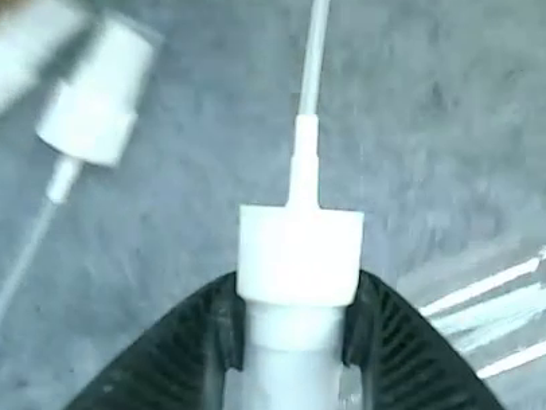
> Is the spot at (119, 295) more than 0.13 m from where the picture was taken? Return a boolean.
True
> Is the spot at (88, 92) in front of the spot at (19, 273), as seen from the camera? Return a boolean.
True
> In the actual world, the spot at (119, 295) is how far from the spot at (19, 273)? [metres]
Around 0.034 m, point to point.
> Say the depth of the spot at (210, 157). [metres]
Close to 0.195 m.
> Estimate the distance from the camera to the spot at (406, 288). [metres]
0.192 m or so.
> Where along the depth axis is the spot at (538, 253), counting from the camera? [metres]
About 0.184 m from the camera.
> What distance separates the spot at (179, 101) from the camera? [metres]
Estimated at 0.194 m.
